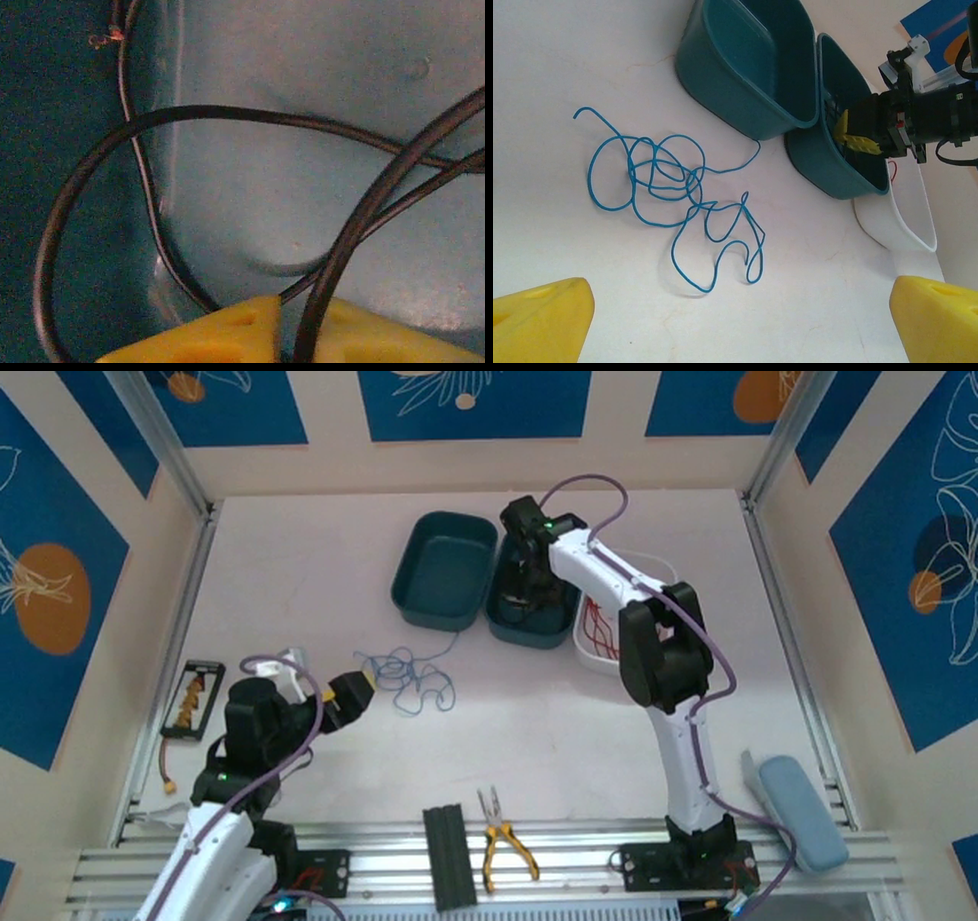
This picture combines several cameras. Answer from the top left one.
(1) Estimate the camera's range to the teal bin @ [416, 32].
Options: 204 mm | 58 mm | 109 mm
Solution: 109 mm
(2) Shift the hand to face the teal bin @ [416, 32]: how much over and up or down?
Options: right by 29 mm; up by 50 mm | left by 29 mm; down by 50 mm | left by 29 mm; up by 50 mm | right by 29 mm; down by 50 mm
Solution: right by 29 mm; up by 50 mm
